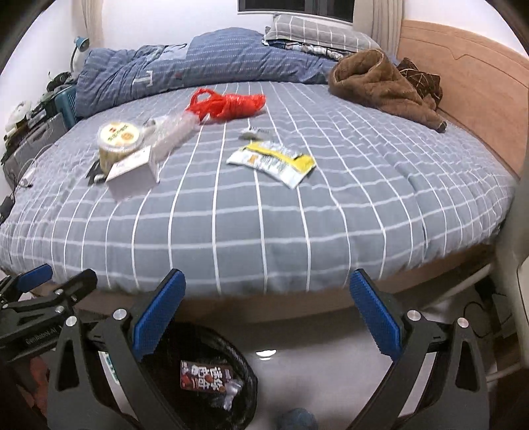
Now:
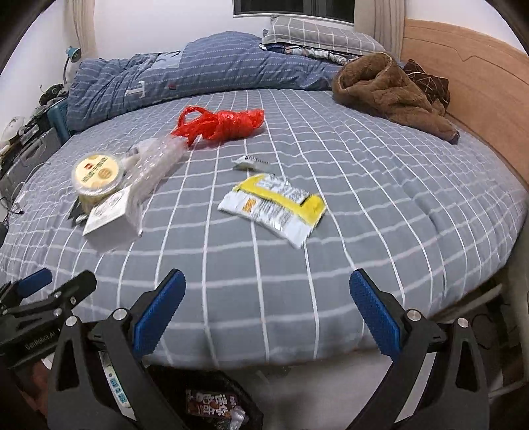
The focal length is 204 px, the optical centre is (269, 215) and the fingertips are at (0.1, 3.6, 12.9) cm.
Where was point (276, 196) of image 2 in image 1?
[275, 153]
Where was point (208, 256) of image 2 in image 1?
[218, 193]
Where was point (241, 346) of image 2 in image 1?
[242, 267]
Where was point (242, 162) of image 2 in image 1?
[247, 132]
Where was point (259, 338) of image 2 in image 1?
[259, 261]
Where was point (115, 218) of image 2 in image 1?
[139, 165]
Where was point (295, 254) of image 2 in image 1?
[290, 193]
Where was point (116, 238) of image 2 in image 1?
[136, 185]
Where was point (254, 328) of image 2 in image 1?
[254, 248]
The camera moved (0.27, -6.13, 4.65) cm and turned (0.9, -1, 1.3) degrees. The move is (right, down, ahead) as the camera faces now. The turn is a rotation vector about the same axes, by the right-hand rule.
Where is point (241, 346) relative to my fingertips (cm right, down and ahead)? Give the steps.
In image 1: (242, 267)
Lens distortion: too large to triangulate
Depth ~ 15.3 cm
Right of the camera ~ -2.5 cm
Down from the camera ~ 11.6 cm
From the fingertips = (right, down, depth) - fingertips = (-2.5, 11.6, 15.3) - (0.1, 3.6, 12.9) = (-2.6, 8.0, 2.4) cm
Between the fingers? no
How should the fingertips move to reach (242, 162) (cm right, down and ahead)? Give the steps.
In image 1: (247, 132)
Lens distortion: too large to triangulate
Depth ~ 29.3 cm
Right of the camera ~ -3.9 cm
Down from the camera ~ -7.9 cm
From the fingertips = (right, down, depth) - fingertips = (-3.9, -7.9, 29.3) - (0.1, 3.6, 12.9) = (-4.0, -11.5, 16.4) cm
Between the fingers? no
